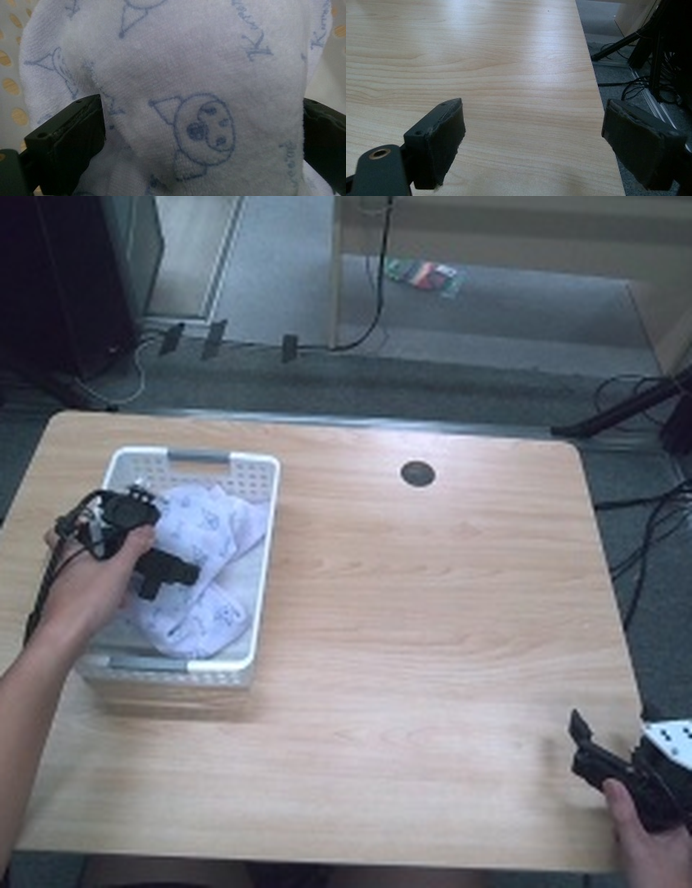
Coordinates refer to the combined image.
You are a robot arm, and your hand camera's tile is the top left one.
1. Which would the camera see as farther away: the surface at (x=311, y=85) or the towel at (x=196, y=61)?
The surface at (x=311, y=85) is further away.
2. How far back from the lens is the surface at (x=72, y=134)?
Depth: 6.4 centimetres.
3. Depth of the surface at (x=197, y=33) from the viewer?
It's 5.2 centimetres away.
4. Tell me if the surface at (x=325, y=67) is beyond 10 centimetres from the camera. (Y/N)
Y
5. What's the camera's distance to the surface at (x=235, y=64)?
5.1 centimetres, roughly.
